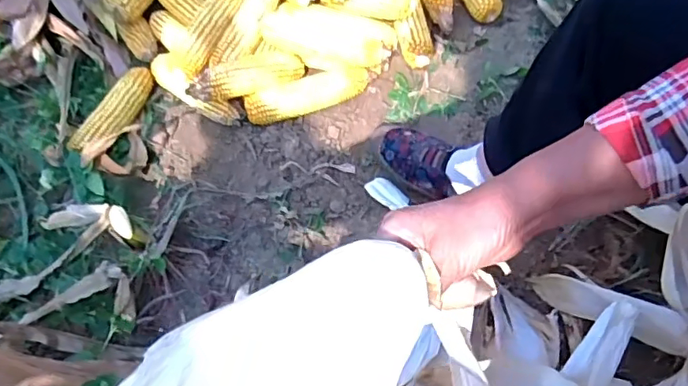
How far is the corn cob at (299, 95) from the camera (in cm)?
88.8
